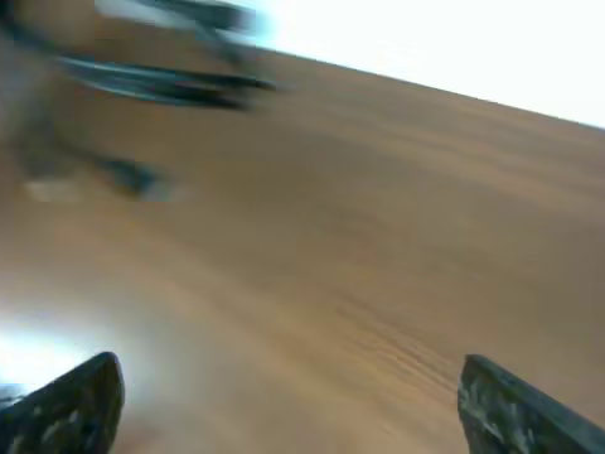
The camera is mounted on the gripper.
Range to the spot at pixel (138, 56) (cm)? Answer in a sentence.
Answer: The camera is separated from the spot at pixel (138, 56) by 88 cm.
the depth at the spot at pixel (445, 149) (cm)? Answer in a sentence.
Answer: The camera sees the spot at pixel (445, 149) at a depth of 61 cm.
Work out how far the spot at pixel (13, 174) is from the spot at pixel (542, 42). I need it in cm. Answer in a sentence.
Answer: Measured in 3D, the distance from the spot at pixel (13, 174) to the spot at pixel (542, 42) is 91 cm.
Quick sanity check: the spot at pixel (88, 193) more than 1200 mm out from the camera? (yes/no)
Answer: No
